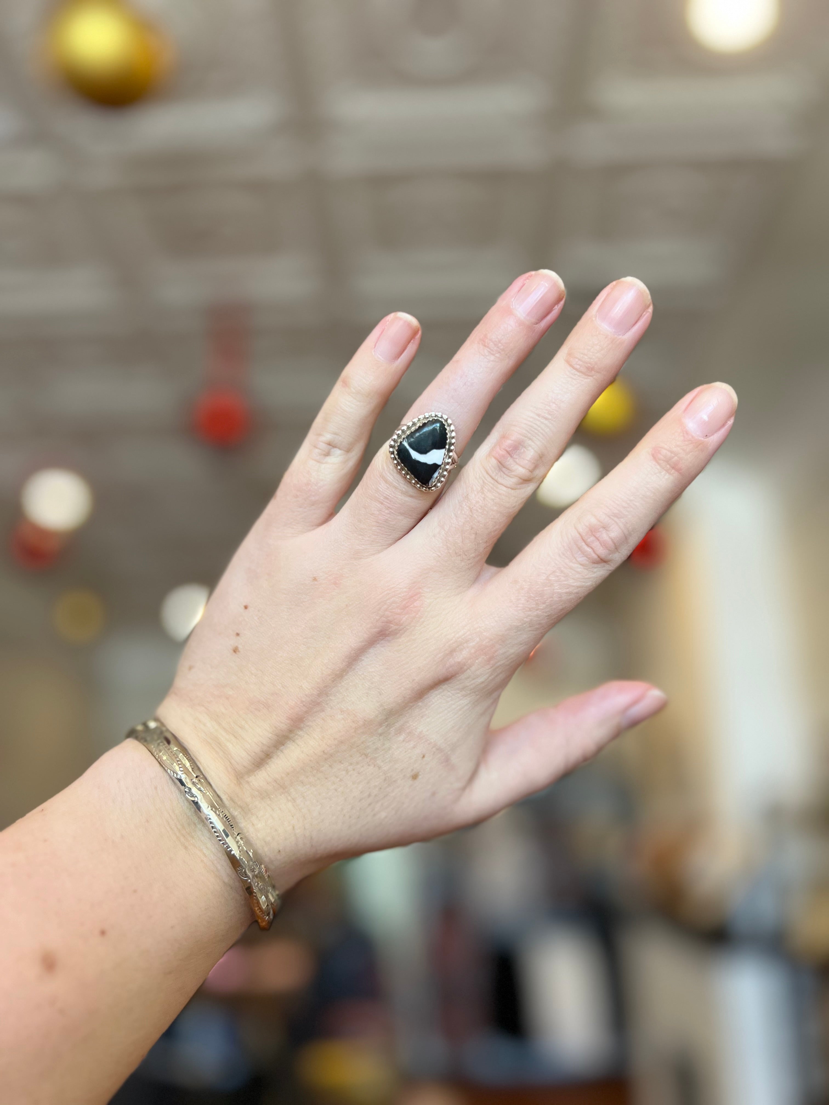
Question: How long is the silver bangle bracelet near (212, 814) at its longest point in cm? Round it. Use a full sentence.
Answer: Tip to tip, the silver bangle bracelet near (212, 814) measures about 6 cm.

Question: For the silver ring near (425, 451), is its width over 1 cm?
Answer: yep

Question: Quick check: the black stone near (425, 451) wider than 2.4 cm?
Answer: nope

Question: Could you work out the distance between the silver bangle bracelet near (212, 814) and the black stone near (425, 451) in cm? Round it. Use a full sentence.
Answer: The straight-line distance between the silver bangle bracelet near (212, 814) and the black stone near (425, 451) is 11 cm.

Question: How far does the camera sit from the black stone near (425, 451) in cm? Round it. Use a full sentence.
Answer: As far as I can tell, the black stone near (425, 451) is 36 cm from the camera.

